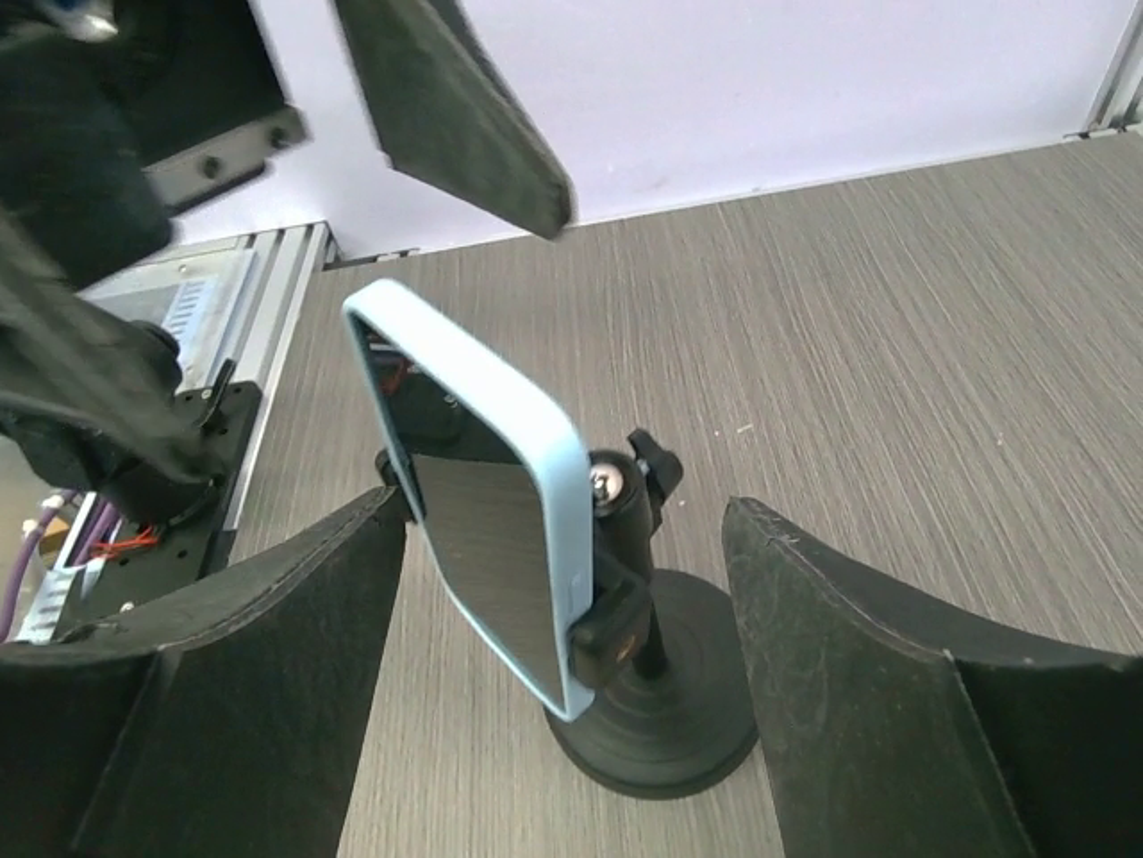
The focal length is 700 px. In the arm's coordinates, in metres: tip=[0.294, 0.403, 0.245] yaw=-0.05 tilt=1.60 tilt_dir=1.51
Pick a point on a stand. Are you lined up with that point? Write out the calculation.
Stand: pixel (665, 724)
Where the gripper would land, going straight down: (561, 512)
Offset right in the image ~ 0.019 m
Offset up in the image ~ 0.027 m (measured in the arm's xy plane; from this camera angle, the point appears below the landing spot)
Image right, in the arm's axes = (cos(yaw), sin(yaw)) = (cos(-0.05), sin(-0.05)) = (0.999, -0.050)
Image up, in the arm's axes = (-sin(yaw), cos(yaw)) = (0.050, 0.999)
Move = offset right * image right + offset up * image up = 0.019 * (0.999, -0.050) + 0.027 * (0.050, 0.999) = (0.020, 0.026) m
Target = tip + move = (0.294, 0.403) + (0.020, 0.026) = (0.314, 0.429) m
Length of the move = sqrt(0.020**2 + 0.026**2) = 0.033 m
Lined up (within 0.02 m)? 0.033 >= 0.02, so no
